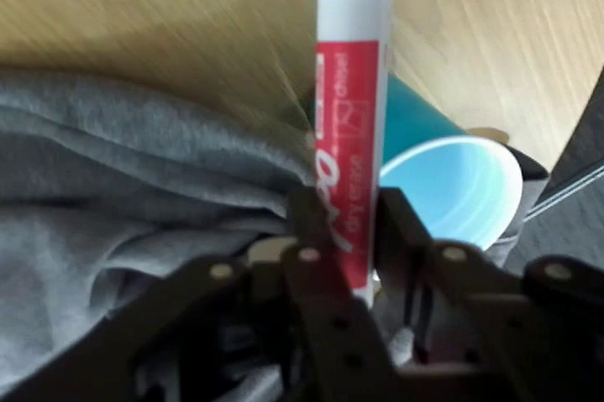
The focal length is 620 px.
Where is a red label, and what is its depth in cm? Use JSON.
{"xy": [348, 60], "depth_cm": 14.4}
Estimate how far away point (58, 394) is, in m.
0.088
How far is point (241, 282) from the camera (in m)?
0.120
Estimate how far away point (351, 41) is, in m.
0.143
